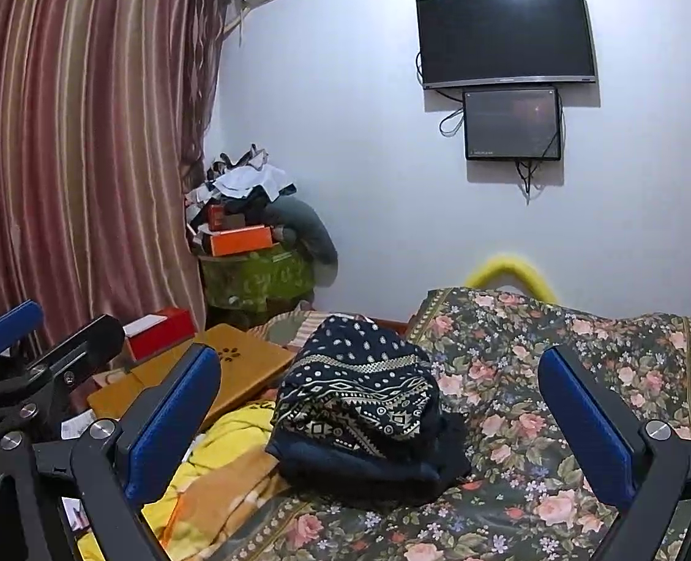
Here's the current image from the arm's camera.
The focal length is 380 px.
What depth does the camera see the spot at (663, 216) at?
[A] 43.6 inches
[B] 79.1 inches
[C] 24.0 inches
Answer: A
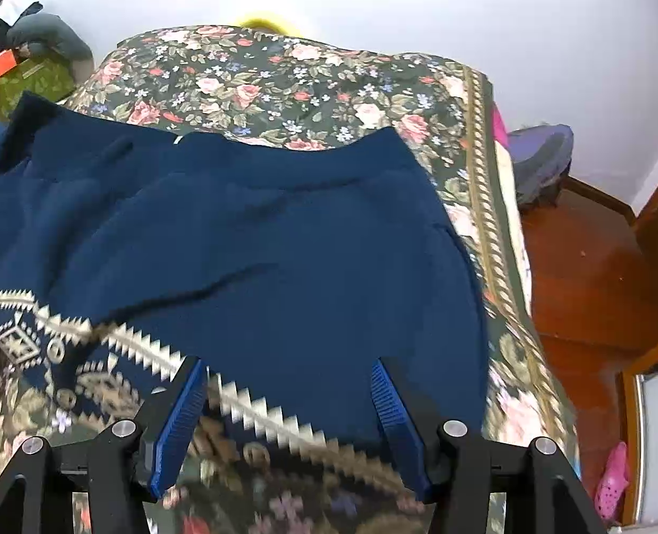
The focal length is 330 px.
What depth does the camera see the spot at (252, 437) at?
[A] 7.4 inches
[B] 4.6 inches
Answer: B
